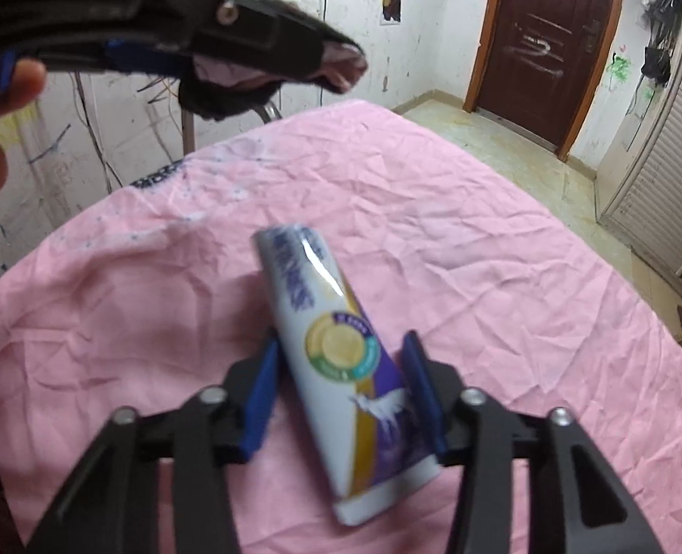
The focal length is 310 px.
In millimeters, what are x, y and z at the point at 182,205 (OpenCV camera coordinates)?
(-98, -43, 168)

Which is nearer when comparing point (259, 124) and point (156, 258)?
point (156, 258)

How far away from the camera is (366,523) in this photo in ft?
0.275

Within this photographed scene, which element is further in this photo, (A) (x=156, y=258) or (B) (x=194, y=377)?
(A) (x=156, y=258)

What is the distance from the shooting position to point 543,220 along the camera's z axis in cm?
17.8

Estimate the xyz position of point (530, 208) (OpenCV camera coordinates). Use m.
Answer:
(0.134, -0.047, 0.184)

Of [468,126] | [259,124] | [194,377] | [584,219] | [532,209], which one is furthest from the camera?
[468,126]

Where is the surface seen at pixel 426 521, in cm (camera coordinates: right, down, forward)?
(3.2, 9.2, 8.5)

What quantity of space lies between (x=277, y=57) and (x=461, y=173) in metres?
0.168

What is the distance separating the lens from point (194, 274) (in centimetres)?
14.0

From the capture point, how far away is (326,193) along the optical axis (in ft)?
0.586

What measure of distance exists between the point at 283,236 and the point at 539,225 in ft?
0.547

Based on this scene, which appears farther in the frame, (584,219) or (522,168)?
(522,168)

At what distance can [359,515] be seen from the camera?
7.8 cm

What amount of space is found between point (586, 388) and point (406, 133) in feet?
0.730

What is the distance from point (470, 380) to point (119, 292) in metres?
0.166

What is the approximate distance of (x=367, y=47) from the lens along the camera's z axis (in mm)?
1200

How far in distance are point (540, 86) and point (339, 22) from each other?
1.565m

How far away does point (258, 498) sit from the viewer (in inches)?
3.38

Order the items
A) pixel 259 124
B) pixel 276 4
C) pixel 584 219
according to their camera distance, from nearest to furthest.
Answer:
pixel 276 4 → pixel 259 124 → pixel 584 219

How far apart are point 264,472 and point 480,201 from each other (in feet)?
0.632

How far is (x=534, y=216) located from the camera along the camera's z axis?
179mm

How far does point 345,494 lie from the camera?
0.079m
